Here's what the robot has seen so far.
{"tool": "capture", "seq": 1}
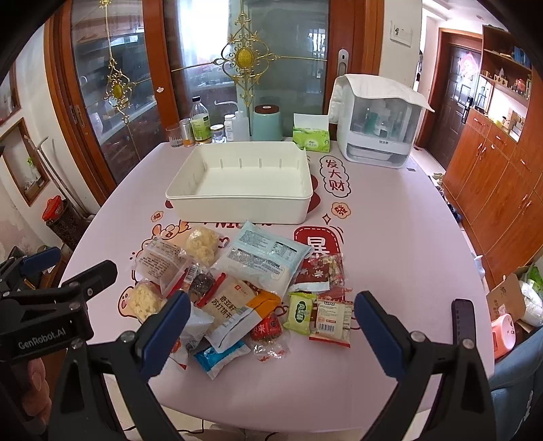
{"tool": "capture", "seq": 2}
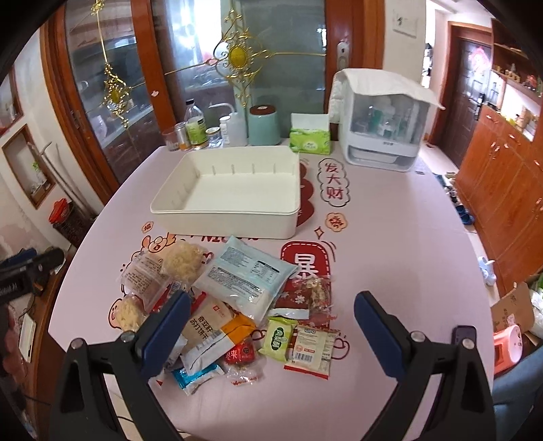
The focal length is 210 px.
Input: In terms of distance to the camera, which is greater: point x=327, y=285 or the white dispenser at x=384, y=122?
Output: white dispenser at x=384, y=122
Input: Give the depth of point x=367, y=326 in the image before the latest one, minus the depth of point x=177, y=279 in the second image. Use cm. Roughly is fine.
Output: -27
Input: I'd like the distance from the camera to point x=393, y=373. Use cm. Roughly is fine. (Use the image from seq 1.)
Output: 6
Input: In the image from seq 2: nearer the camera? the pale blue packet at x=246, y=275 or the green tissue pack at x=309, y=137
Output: pale blue packet
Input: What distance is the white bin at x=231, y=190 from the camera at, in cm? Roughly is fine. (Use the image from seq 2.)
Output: 53
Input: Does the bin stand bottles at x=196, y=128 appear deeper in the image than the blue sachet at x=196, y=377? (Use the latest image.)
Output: yes
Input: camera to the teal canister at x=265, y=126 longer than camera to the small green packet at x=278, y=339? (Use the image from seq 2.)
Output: yes
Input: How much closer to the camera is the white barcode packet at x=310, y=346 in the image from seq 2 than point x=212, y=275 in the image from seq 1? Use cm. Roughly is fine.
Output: 10
